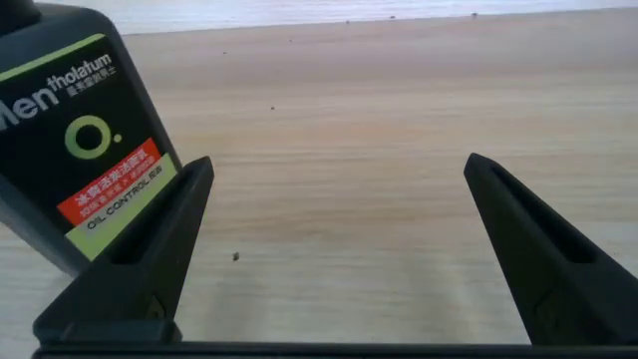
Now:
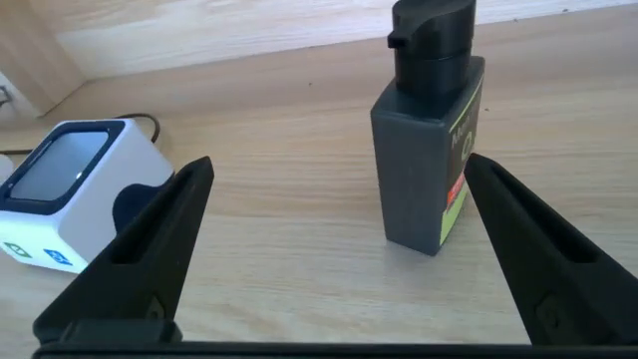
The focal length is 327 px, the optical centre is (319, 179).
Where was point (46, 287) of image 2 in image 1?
out of view
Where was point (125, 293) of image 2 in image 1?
on the gripper
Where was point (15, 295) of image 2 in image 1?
out of view
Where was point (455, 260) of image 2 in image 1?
hidden
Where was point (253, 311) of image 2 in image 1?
out of view
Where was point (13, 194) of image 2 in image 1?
out of view
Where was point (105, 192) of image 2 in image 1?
out of view
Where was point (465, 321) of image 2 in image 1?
out of view
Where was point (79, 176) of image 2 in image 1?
out of view
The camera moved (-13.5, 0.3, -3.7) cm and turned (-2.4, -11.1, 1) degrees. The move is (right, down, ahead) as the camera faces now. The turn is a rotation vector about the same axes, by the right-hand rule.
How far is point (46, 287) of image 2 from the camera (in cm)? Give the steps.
Same point in image 1: out of view, so can't triangulate
Depth by eye ≈ 24.2 cm
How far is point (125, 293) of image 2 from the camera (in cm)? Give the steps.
Same point in image 1: it moves with the camera, so can't triangulate
Depth by eye ≈ 6.7 cm
